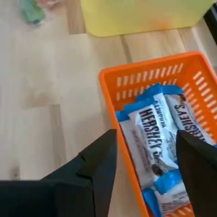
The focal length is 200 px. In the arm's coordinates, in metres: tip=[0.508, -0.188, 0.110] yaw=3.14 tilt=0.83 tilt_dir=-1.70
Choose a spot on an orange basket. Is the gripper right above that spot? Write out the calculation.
Orange basket: at (215, 108)
Where the gripper would land: (133, 166)
Gap right in the picture: about 0.083 m
Gap up in the picture: about 0.057 m
Picture right, in the arm's axes = (cos(yaw), sin(yaw)) = (cos(3.14), sin(3.14)) = (-1.000, 0.002)
Picture up, in the arm's axes = (-sin(yaw), cos(yaw)) = (-0.002, -1.000)
Move = gap right * picture right + gap up * picture up = 0.083 * (-1.000, 0.002) + 0.057 * (-0.002, -1.000) = (-0.083, -0.057) m
Goal = tip + move = (0.508, -0.188) + (-0.083, -0.057) = (0.425, -0.245) m
Distance to move = sqrt((-0.083)^2 + (-0.057)^2) = 0.101 m
Lined up (within 0.02 m)? 0.101 >= 0.02, so no
